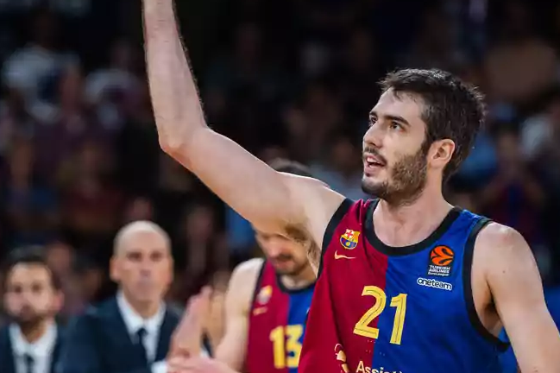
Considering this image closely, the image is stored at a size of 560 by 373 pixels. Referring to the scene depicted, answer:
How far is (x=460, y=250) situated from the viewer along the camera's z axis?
9644 mm

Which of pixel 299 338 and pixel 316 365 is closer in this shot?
pixel 316 365

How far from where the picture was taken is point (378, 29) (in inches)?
1269

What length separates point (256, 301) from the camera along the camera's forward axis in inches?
536

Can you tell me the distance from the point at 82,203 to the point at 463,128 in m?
16.5

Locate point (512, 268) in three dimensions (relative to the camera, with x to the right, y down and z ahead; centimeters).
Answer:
(70, 25, 937)

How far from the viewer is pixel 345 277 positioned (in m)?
9.91

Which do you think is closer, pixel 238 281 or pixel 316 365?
pixel 316 365

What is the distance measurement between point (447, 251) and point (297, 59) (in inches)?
867

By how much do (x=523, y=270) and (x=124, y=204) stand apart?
1730 centimetres

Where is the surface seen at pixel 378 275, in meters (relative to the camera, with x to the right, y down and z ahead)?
(0.31, 0.28, 9.77)

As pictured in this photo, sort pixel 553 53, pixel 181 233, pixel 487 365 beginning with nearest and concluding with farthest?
pixel 487 365
pixel 181 233
pixel 553 53

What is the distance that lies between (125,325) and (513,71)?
15911 millimetres

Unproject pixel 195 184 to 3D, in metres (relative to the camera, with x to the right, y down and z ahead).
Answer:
(-0.74, -0.02, 27.22)

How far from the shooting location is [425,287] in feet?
31.6

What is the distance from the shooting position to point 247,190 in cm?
979

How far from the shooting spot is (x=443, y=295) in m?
9.58

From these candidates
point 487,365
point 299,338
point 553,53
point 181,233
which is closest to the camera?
point 487,365

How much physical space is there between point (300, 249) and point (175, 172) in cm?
1456

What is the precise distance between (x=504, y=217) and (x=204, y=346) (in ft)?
32.7

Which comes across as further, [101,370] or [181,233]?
[181,233]

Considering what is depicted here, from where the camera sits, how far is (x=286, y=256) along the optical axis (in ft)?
43.5

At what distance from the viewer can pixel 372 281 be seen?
32.1 feet
